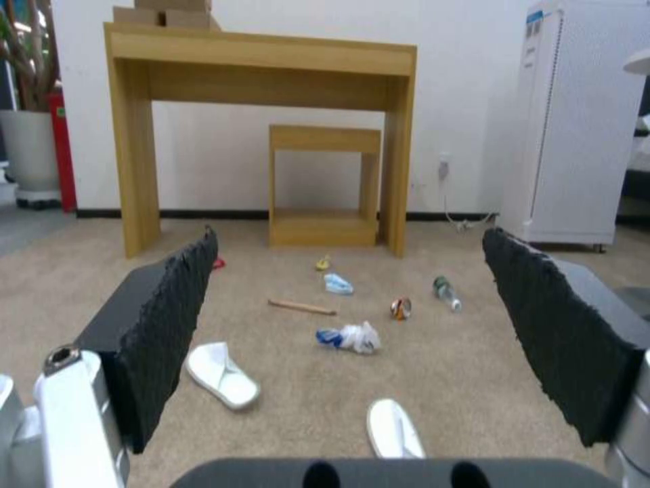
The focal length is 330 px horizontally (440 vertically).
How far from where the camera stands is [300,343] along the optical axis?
1020 mm

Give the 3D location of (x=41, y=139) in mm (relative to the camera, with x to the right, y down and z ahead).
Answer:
(-1856, -507, 2082)

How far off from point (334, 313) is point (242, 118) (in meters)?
1.338

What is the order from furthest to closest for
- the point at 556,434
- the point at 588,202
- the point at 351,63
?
the point at 588,202 → the point at 351,63 → the point at 556,434

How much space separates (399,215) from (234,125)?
1.153m

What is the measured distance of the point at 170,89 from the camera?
1.732 meters

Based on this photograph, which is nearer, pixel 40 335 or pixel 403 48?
pixel 40 335

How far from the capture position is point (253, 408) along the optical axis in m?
0.784

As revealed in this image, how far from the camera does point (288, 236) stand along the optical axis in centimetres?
176.0

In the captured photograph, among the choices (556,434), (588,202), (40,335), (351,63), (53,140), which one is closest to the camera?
(556,434)

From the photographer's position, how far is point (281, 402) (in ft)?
2.641

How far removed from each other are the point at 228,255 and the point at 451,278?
1082 millimetres

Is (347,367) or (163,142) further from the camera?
(163,142)

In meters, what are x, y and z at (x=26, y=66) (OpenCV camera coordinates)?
(-1.992, -0.877, 2.124)

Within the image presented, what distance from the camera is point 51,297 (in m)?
1.189

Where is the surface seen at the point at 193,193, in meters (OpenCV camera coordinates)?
(-0.869, -0.244, 2.117)

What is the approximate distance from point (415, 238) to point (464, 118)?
2.629ft

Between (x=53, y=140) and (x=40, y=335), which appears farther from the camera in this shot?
(x=53, y=140)

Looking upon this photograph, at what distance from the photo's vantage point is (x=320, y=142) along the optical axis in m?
1.690

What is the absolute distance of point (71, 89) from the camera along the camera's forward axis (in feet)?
6.270

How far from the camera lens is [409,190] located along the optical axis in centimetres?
229.3

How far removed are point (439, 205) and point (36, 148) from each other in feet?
8.971

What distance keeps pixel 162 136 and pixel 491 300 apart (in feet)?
6.522
